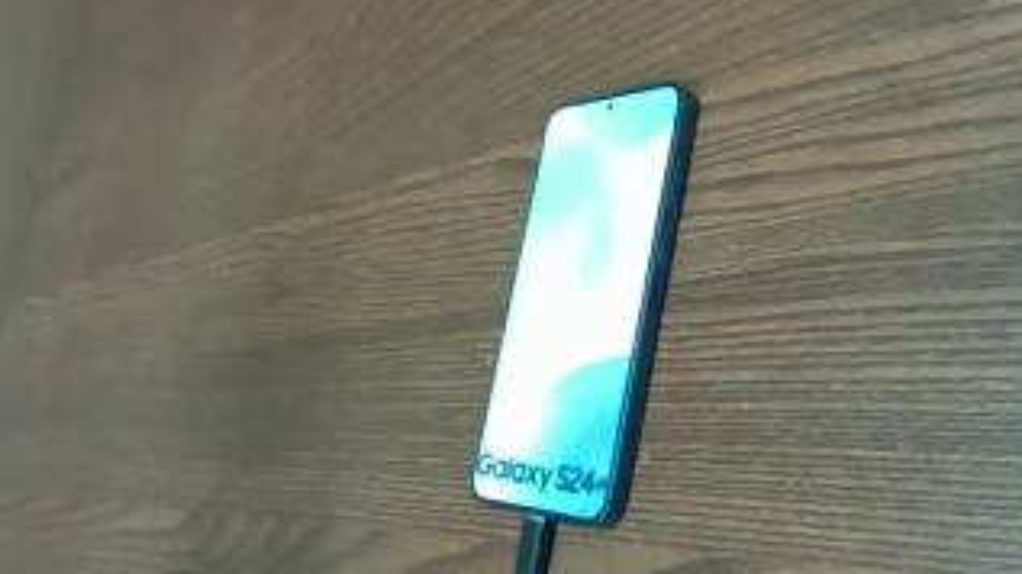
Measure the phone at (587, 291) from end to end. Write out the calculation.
True size ~ 15.7 cm
Edges: (543, 515), (628, 92)
Apparent size = sqrt((628 - 543)**2 + (515 - 92)**2) = 431 px
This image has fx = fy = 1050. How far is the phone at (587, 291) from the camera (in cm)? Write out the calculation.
Distance from the camera = focal length * true size / apparent size = 1050 * 15.7 / 431 = 38.2 cm
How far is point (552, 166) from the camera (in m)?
0.41
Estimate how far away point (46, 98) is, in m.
0.98
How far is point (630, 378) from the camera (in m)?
0.35
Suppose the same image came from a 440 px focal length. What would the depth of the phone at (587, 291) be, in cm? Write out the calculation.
Distance from the camera = focal length * true size / apparent size = 440 * 15.7 / 431 = 16.0 cm
